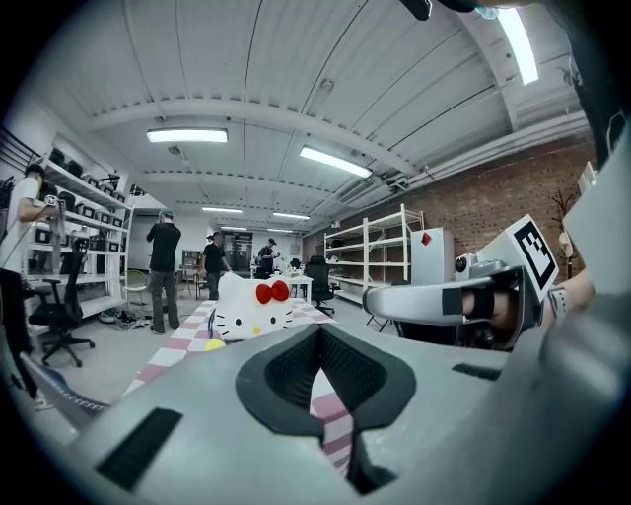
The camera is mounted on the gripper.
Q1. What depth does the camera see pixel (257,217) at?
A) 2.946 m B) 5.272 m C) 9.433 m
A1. B

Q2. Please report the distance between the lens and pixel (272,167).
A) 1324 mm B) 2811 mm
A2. B

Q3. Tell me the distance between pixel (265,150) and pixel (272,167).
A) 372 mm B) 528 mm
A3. B

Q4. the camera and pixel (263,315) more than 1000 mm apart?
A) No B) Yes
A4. A

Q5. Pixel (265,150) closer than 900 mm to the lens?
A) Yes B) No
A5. B

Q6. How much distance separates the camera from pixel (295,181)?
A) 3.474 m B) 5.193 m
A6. A

